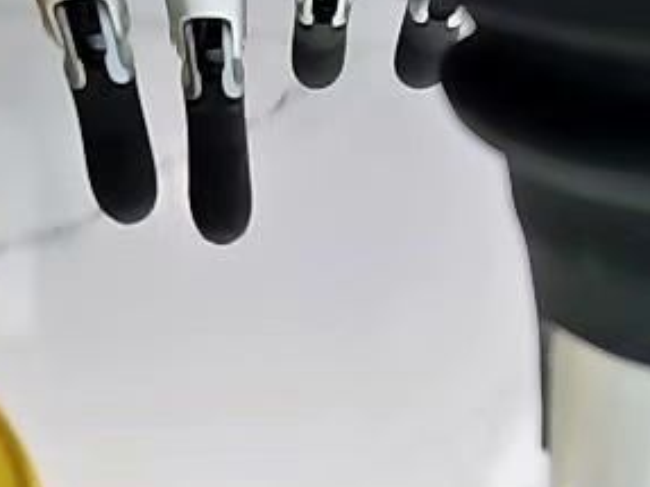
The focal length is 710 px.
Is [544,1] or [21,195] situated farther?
[21,195]

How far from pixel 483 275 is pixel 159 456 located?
39.1 cm

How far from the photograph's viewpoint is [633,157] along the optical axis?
63 millimetres

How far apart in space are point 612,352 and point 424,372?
0.74 m

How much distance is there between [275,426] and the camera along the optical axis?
2.545ft

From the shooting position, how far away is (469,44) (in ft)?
0.24

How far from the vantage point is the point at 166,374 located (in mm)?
689

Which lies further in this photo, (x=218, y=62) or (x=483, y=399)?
(x=483, y=399)

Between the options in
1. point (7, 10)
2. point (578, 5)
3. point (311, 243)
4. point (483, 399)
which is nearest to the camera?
point (578, 5)

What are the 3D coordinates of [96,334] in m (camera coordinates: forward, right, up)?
(0.636, -0.206, -0.081)

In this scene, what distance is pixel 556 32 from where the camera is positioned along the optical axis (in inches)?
2.44

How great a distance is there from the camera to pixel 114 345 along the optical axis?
2.128 ft

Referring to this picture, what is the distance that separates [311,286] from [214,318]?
97 millimetres

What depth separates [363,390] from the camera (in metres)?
0.78

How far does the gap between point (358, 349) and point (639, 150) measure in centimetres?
69.3

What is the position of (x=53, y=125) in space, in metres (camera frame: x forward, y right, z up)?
(0.516, -0.200, 0.087)

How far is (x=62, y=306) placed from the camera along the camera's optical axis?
609 mm

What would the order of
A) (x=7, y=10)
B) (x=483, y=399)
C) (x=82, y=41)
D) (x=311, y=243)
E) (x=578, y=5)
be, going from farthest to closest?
(x=483, y=399), (x=311, y=243), (x=7, y=10), (x=82, y=41), (x=578, y=5)

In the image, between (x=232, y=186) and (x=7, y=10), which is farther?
(x=7, y=10)

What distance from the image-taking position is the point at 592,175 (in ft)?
0.22

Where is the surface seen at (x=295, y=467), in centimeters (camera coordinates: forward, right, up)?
(82.8, -3.4, -26.1)

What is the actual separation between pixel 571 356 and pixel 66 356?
2.051 ft

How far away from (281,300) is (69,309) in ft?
0.63
